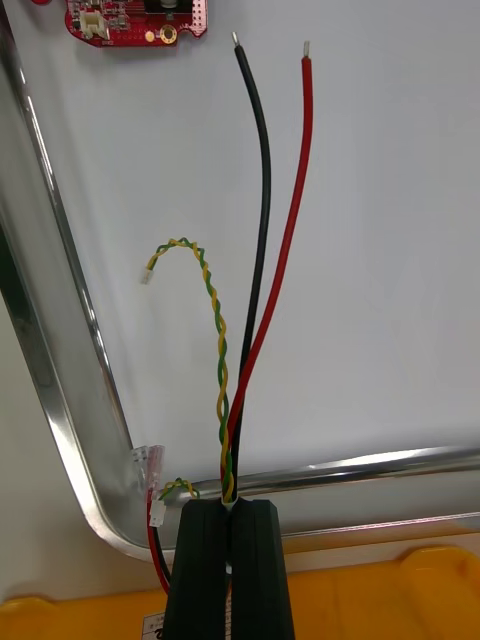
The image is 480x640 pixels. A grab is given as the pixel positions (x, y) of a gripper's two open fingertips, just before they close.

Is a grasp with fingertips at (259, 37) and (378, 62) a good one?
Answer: No

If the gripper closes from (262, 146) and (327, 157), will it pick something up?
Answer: No

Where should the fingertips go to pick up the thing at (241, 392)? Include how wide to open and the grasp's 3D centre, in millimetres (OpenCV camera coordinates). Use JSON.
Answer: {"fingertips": [[253, 228], [316, 243]], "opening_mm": 27, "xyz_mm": [22, -34, 160]}

